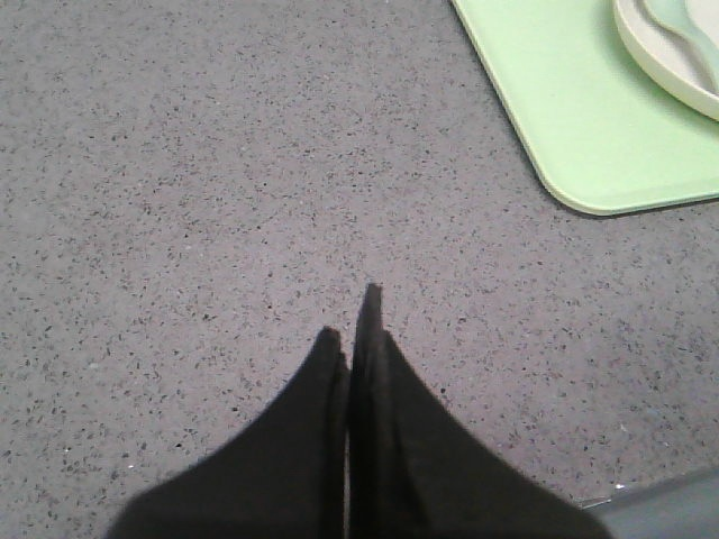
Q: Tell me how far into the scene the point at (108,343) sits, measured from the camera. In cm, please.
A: The depth is 28.0 centimeters.
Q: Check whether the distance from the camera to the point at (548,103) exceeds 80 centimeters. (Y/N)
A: N
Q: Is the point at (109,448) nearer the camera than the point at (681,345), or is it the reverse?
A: Looks like the point at (109,448).
